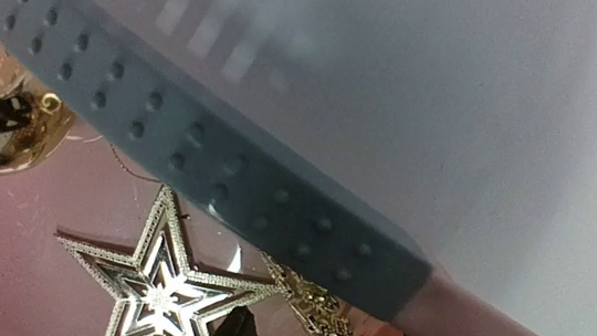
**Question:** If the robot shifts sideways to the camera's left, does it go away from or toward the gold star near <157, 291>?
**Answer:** Toward.

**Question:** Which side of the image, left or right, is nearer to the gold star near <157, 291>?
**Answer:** Left.

